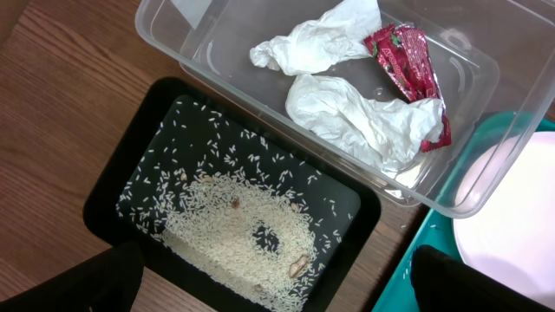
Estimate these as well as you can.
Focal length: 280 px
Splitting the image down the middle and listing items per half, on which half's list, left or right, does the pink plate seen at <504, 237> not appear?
left
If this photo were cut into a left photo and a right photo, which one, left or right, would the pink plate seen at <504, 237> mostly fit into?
right
